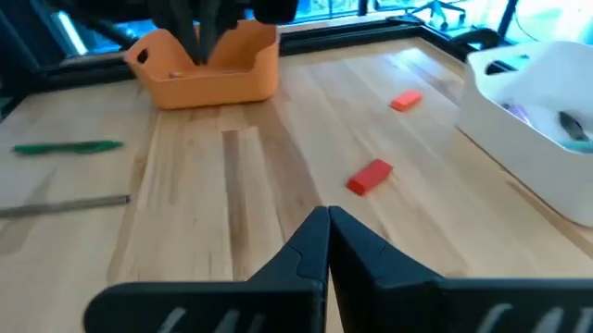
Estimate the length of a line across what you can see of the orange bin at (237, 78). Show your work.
True size: about 18.4 cm
Edge pixels: (134, 72), (277, 58)
Apparent size = sqrt((277 - 134)^2 + (72 - 58)^2) = 144 px
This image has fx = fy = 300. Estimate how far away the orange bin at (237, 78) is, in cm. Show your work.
Distance from the camera = focal length * true size / apparent size = 300 * 18.4 / 144 = 38.3 cm
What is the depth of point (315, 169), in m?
0.322
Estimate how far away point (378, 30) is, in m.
0.603
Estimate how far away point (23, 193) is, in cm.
31.6
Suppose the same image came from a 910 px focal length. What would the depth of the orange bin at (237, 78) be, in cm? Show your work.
Distance from the camera = focal length * true size / apparent size = 910 * 18.4 / 144 = 116.3 cm
